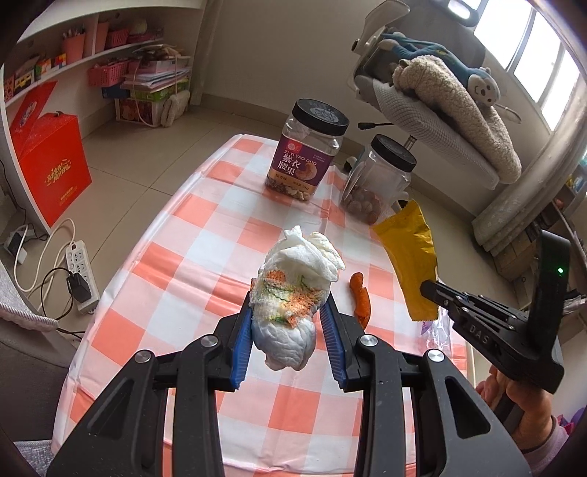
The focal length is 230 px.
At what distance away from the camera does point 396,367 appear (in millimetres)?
59

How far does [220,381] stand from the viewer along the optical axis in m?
0.061

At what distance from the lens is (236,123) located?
42.57 inches

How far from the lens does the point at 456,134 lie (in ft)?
1.238

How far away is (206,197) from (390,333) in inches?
14.63

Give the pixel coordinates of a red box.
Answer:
(48, 161)

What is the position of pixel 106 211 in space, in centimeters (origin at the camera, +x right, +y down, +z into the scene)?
(-59.1, -10.2, 55.2)

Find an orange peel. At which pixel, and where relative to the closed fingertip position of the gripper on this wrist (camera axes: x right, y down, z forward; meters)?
(360, 299), offset (0.104, 0.047, 0.179)

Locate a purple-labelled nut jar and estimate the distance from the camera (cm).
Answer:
(310, 154), 33.9 cm

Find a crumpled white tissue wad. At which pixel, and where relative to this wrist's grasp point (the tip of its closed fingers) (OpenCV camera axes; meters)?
(294, 294), offset (0.002, -0.012, -0.033)

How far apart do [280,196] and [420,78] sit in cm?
40.3

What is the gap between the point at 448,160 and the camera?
1.399 ft

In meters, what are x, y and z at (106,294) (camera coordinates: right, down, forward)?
(-0.233, 0.066, 0.214)

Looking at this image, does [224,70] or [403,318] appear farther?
[224,70]

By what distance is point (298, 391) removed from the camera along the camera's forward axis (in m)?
0.225

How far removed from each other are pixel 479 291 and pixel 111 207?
5.658 ft

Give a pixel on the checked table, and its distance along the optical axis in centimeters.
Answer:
[206, 235], 31.5 centimeters

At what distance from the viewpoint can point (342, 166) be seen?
3.621 feet

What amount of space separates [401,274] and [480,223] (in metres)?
1.485

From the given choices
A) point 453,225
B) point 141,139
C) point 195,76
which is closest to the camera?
point 141,139

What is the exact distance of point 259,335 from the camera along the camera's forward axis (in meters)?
0.090

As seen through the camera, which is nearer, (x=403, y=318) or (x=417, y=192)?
(x=403, y=318)
